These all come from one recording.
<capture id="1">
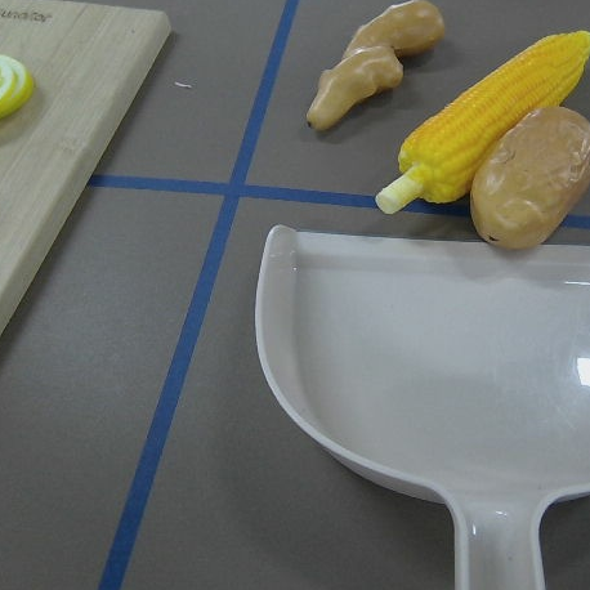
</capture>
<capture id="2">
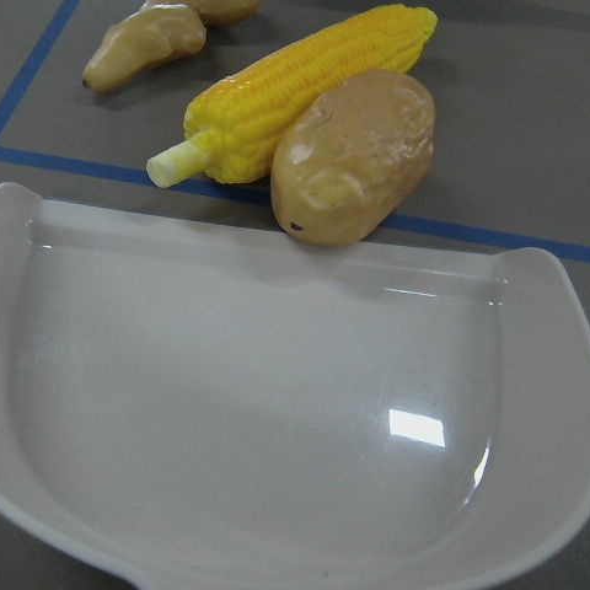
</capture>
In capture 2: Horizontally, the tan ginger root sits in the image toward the left.
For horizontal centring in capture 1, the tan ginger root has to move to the left.
